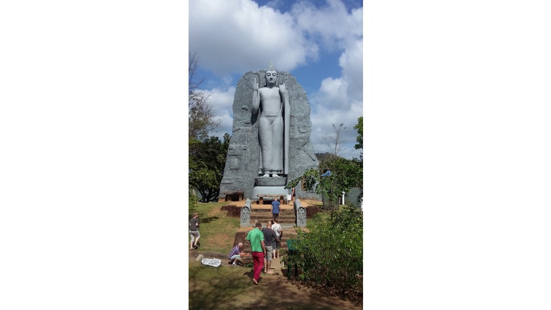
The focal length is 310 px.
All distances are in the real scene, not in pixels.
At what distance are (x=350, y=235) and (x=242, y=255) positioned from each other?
9.36 feet

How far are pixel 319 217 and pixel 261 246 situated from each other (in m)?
1.41

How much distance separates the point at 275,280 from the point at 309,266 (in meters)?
0.65

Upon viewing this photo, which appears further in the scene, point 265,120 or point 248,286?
point 265,120

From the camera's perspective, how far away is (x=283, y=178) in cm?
1243

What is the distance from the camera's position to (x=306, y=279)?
5.27 m

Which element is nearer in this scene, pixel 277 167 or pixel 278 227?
pixel 278 227

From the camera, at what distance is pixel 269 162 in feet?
42.3

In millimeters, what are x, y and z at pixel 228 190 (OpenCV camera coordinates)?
(-2189, 1639, 14336)

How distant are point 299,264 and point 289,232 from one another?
11.7 feet

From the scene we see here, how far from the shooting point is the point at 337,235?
5.31 m

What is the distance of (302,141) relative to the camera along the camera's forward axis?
1423 centimetres

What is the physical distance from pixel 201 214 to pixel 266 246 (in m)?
5.91

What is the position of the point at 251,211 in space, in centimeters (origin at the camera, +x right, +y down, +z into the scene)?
(-80, 190, 1048)

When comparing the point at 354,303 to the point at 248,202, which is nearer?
the point at 354,303

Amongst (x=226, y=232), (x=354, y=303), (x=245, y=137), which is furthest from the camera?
(x=245, y=137)

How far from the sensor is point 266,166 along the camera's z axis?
12.9m

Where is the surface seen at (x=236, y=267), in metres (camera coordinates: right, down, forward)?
(-0.73, 2.12, 5.86)

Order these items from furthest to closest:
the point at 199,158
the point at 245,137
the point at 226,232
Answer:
the point at 245,137, the point at 199,158, the point at 226,232

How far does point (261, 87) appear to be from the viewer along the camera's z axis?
14312mm

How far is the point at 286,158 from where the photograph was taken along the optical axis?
1295 cm

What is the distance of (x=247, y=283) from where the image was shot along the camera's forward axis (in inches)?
195

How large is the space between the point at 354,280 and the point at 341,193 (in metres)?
1.38
